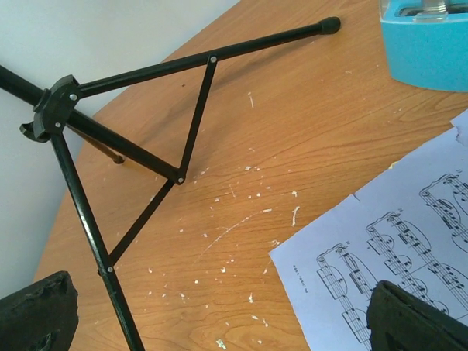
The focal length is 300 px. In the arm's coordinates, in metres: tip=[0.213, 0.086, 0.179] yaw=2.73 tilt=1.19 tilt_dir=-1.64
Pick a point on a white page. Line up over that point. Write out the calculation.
White page: pixel (383, 234)
Spot straight below the gripper: (391, 337)
Offset right in the image ≈ 0.016 m (measured in the arm's xy plane; from this camera angle, the point appears left of the landing spot)
Offset up in the image ≈ 0.070 m
Image right, in the arm's axes = (cos(yaw), sin(yaw)) = (cos(2.73), sin(2.73)) = (-0.916, 0.400)
Image up, in the arm's axes = (-sin(yaw), cos(yaw)) = (-0.400, -0.916)
Move = offset right × image right + offset up × image up = 0.016 × (-0.916, 0.400) + 0.070 × (-0.400, -0.916) = (-0.043, -0.058) m
Target = tip + move = (0.213, 0.086) + (-0.043, -0.058) = (0.170, 0.028) m
Length of the move = √((-0.043)² + (-0.058)²) = 0.072 m
Lined up to begin with (within 0.02 m)? 0.072 ≥ 0.02, so no
